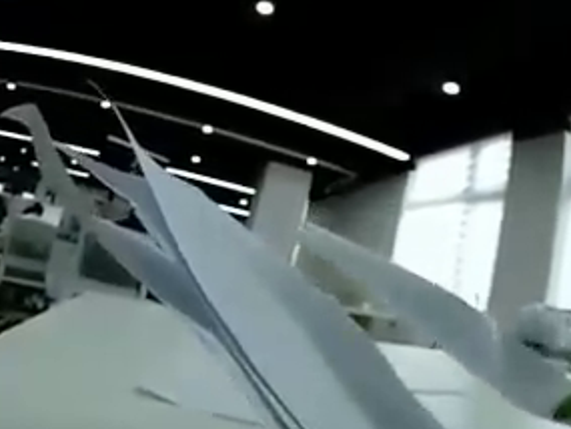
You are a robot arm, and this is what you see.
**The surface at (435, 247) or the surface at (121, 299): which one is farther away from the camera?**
The surface at (435, 247) is the farther one.

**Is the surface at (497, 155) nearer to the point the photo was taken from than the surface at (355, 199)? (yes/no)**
yes

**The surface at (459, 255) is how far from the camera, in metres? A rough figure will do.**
Looks like 3.8 meters.

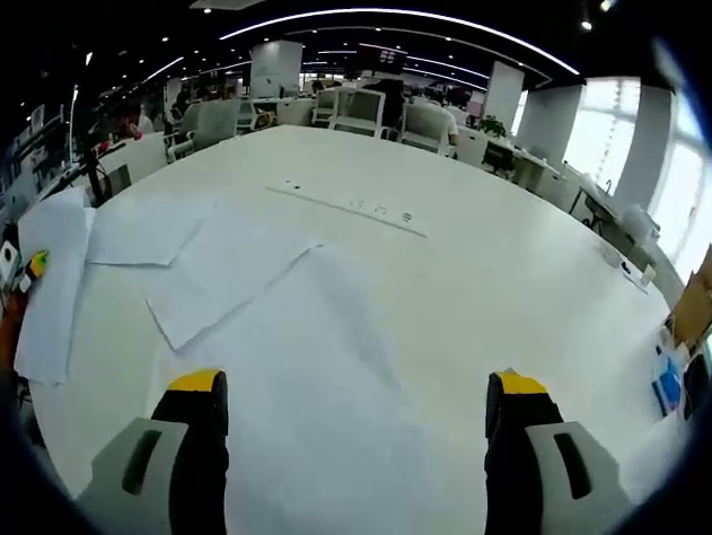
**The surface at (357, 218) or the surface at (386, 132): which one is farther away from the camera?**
The surface at (386, 132) is the farther one.

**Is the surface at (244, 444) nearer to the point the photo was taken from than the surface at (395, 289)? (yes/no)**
yes

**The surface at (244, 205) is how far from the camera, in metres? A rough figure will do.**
Looks like 0.3 meters.

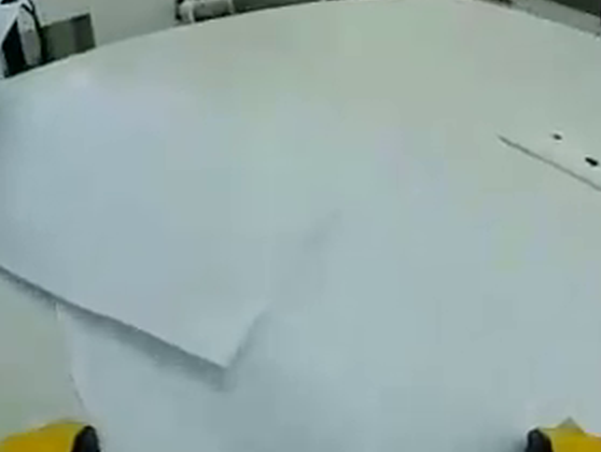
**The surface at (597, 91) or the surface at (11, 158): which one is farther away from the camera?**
The surface at (597, 91) is the farther one.

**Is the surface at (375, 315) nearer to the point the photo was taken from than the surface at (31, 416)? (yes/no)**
no

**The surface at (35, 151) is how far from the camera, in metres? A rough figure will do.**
Looks like 0.3 meters.

